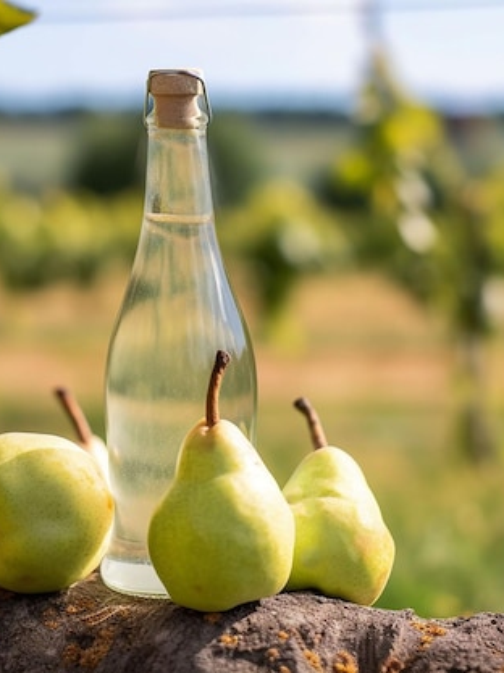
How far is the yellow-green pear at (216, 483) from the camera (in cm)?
106.4
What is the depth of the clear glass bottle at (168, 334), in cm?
116.2
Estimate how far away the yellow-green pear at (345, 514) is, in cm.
111.6
